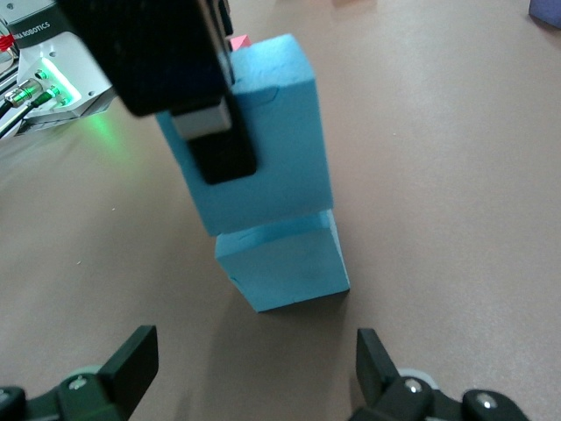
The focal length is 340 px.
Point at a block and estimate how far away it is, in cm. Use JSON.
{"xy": [281, 263], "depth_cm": 18.4}
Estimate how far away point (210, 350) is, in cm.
20.8
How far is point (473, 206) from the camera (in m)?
0.223
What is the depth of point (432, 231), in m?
0.220
